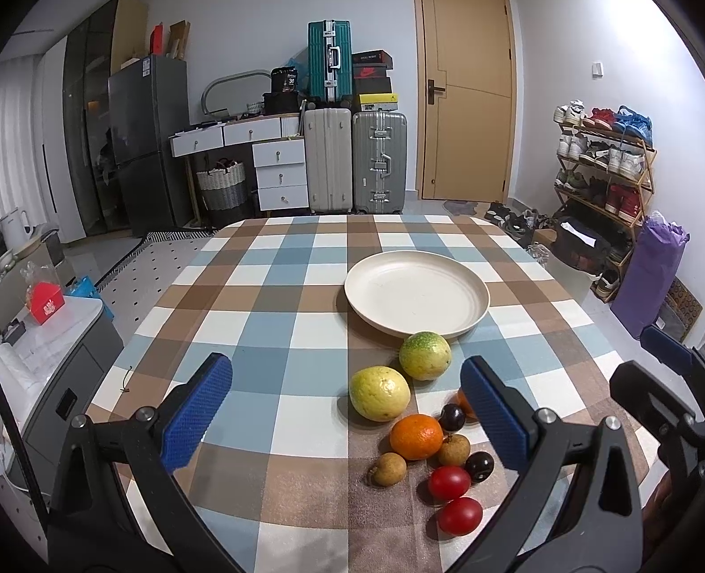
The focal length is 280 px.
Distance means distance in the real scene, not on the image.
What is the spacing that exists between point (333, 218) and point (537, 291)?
479mm

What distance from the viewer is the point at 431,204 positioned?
222.5 cm

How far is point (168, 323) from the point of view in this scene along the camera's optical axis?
32.9 cm

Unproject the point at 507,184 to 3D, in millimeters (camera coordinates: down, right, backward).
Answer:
(-974, 1525, -2241)

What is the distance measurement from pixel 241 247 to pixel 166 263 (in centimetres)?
133.5

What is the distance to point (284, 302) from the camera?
0.38 meters

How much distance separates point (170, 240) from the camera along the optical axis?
1743 millimetres

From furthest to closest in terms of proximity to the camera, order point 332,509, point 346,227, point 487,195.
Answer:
point 487,195 → point 346,227 → point 332,509

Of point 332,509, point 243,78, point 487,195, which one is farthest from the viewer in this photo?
point 487,195

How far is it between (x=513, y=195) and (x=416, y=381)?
2728 mm

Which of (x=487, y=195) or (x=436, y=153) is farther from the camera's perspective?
(x=487, y=195)

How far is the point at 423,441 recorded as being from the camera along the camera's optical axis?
0.581ft

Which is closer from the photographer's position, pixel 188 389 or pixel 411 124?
pixel 188 389

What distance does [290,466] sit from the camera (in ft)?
0.62

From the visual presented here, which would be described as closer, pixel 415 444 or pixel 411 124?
pixel 415 444

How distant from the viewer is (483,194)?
233.0 centimetres

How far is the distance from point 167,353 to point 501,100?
280.7 centimetres

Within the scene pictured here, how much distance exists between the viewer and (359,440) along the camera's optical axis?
21.1 cm

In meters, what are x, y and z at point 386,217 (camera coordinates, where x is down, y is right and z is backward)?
(-0.167, 0.084, -0.653)

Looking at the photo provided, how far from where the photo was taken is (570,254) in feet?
2.50

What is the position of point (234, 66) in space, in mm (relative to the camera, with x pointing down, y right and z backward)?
(-1793, -956, -1549)

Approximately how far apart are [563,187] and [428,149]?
121.5 cm

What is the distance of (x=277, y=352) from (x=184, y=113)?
8.025ft
